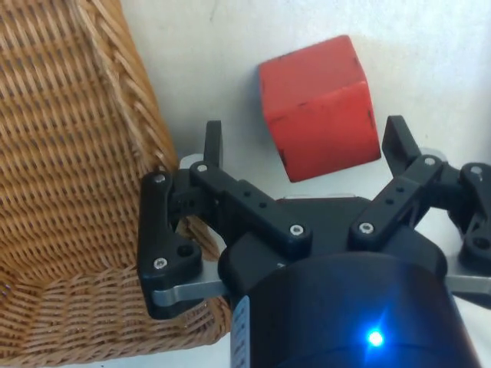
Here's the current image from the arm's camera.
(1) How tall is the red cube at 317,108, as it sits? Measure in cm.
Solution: 4.9 cm
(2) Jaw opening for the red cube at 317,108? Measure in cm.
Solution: 4.6 cm
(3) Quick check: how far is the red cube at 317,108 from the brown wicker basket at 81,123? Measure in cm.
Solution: 13.2 cm
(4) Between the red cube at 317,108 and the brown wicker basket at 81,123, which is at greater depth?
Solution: the brown wicker basket
